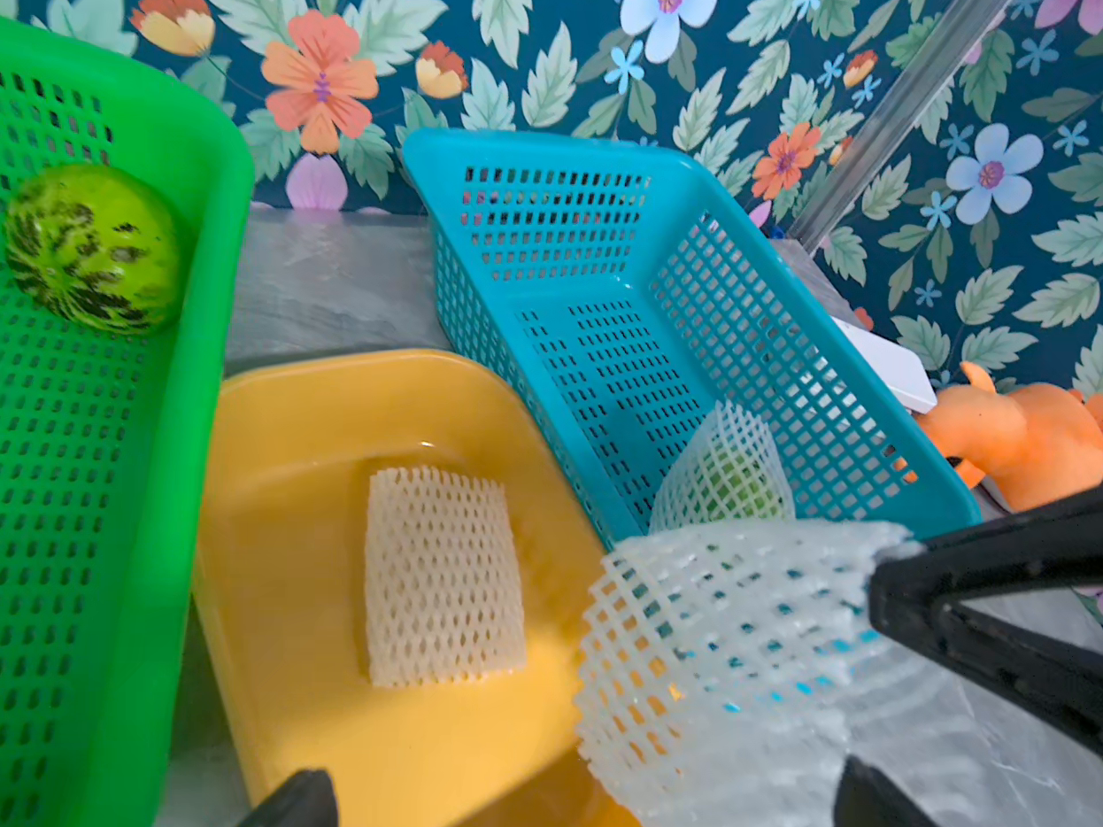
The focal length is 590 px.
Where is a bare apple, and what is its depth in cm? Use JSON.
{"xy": [93, 247], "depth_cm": 26.8}
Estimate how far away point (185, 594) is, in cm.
18.0
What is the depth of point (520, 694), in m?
0.301
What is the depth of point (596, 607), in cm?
16.6
